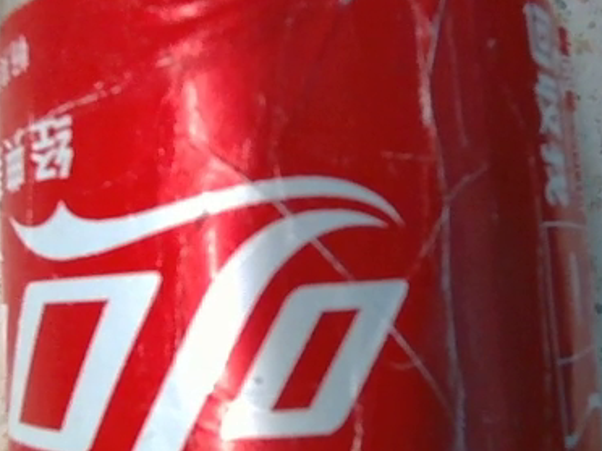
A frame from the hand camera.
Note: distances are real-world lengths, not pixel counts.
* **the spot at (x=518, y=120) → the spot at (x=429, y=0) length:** 0.013 m.
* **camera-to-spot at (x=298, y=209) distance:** 0.049 m.
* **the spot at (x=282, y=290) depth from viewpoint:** 0.048 m.
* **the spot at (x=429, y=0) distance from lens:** 0.053 m.
